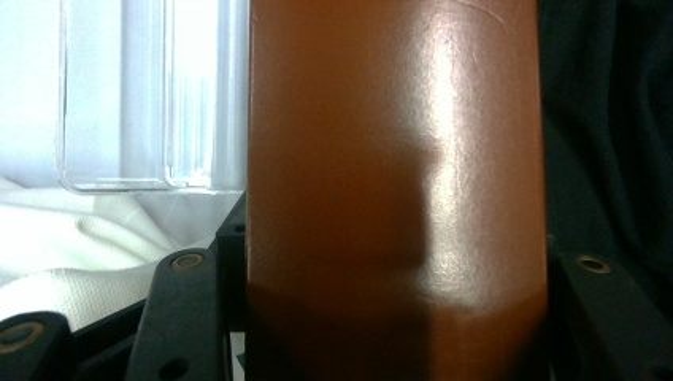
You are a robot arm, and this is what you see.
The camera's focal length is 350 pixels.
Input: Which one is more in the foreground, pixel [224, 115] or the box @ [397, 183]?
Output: the box @ [397, 183]
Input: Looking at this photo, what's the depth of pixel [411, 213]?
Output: I'd say 6.4 cm.
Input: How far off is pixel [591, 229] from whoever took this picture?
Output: Approximately 27.0 cm.
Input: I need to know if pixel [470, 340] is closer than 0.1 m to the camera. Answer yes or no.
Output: Yes.
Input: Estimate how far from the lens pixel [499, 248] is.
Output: The camera is 6.5 cm from pixel [499, 248].
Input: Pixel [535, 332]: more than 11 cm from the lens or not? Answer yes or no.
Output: No.
